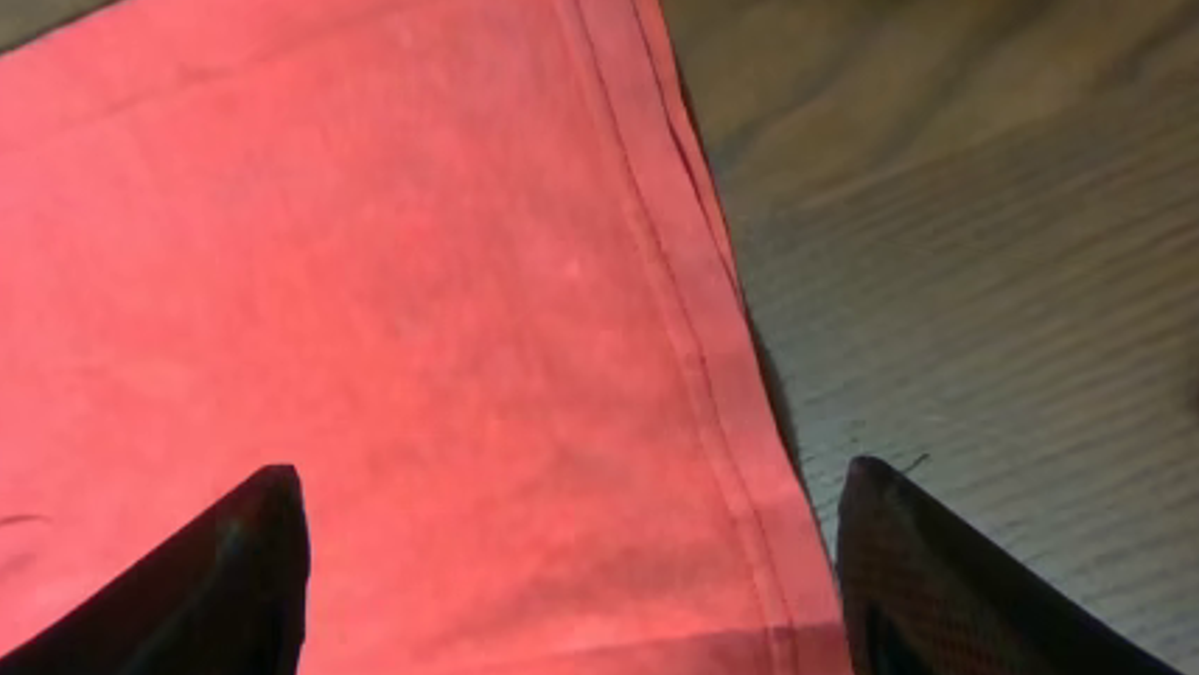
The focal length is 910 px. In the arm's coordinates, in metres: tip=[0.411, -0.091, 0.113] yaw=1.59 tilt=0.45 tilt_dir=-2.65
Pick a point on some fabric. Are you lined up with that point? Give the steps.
Fabric: pixel (298, 225)
Going straight down, the gripper lands at: (680, 333)
Error right in the image ≈ -0.100 m
Error up in the image ≈ 0.024 m
Image right, in the arm's axes = (cos(yaw), sin(yaw)) = (cos(1.59), sin(1.59)) = (-0.019, 1.000)
Image up, in the arm's axes = (-sin(yaw), cos(yaw)) = (-1.000, -0.019)
Move = error right × image right + error up × image up = -0.100 × (-0.019, 1.000) + 0.024 × (-1.000, -0.019) = (-0.022, -0.100) m
Goal = tip + move = (0.411, -0.091) + (-0.022, -0.100) = (0.389, -0.191) m
Length of the move = √((-0.022)² + (-0.100)²) = 0.102 m
Lined up (within 0.02 m)? 0.102 ≥ 0.02, so no
